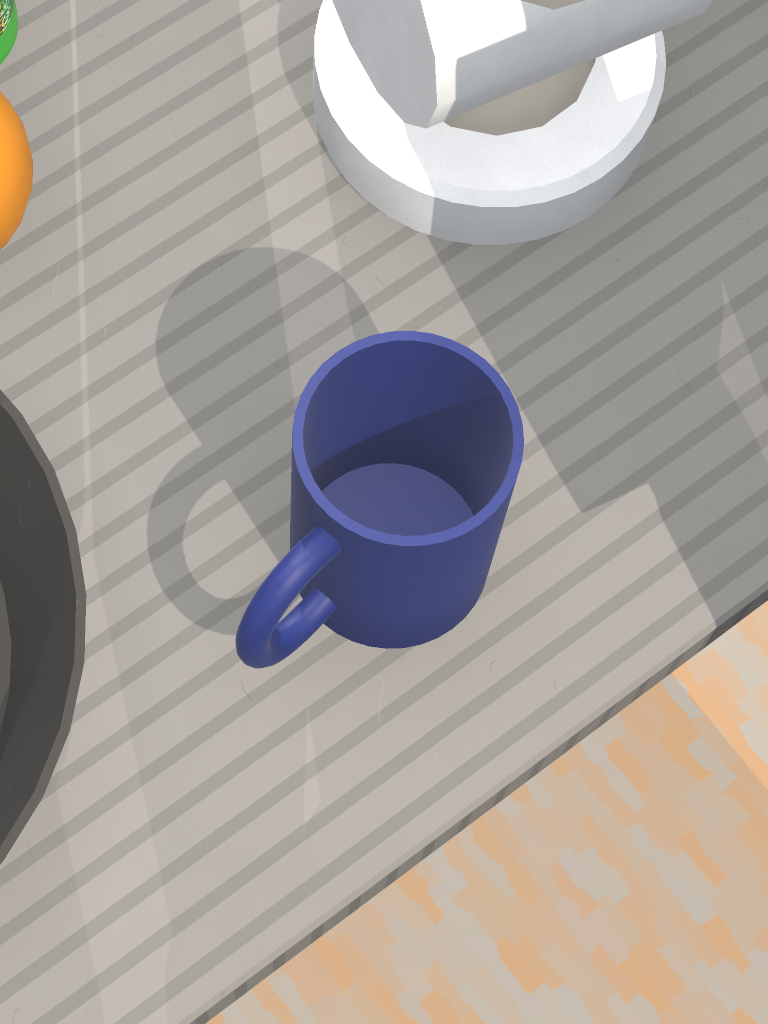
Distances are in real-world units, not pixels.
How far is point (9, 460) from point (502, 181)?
7.31 inches

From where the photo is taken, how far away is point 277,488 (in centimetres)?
69.1

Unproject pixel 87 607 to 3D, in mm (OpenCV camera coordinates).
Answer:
(-95, 31, 674)

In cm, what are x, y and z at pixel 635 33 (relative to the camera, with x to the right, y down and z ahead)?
(7.8, -14.9, 65.4)

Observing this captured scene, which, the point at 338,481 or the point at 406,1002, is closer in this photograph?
the point at 338,481

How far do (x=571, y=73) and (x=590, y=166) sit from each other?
33 millimetres

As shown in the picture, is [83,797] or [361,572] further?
[83,797]

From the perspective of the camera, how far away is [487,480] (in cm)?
65.0

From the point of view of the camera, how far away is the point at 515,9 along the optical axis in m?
0.61

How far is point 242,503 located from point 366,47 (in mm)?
152

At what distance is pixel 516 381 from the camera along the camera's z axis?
708mm

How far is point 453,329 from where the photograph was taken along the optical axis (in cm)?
71.4

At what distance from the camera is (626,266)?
725 mm

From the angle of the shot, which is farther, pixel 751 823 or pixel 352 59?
pixel 751 823

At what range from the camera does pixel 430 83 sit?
0.63 meters

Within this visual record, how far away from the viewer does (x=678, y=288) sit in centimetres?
72.3

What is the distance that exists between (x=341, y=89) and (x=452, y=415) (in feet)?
0.44
